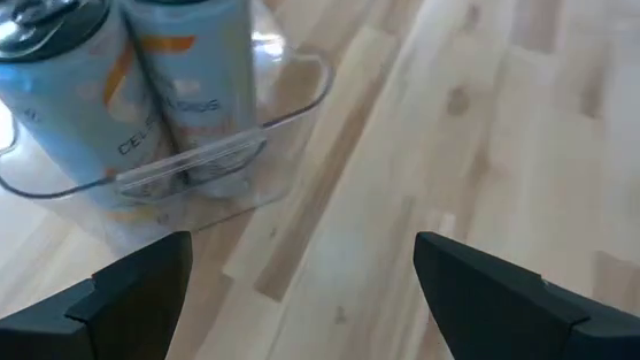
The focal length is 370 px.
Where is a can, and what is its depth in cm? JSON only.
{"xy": [40, 36], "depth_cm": 12.5}
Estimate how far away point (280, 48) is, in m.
0.356
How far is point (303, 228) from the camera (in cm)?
26.7
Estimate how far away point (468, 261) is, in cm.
8.4
